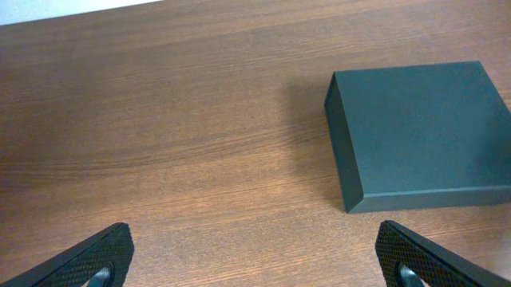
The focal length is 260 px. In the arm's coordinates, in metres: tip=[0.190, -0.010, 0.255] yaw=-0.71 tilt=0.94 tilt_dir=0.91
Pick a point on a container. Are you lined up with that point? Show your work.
Container: pixel (419, 131)
Where the gripper would land if lowered straight down: (267, 266)
Error right in the picture ≈ 0.189 m
Error up in the picture ≈ 0.147 m
Picture right, in the arm's axes = (cos(yaw), sin(yaw)) = (cos(-0.71), sin(-0.71)) = (0.758, -0.652)
Picture up, in the arm's axes = (-sin(yaw), cos(yaw)) = (0.652, 0.758)
Move = error right · picture right + error up · picture up = 0.189 · (0.758, -0.652) + 0.147 · (0.652, 0.758) = (0.239, -0.012) m
Target = tip + move = (0.190, -0.010) + (0.239, -0.012) = (0.429, -0.022) m
Distance to move = √(0.239² + (-0.012)²) = 0.239 m
Lined up (within 0.02 m)? 0.239 ≥ 0.02, so no
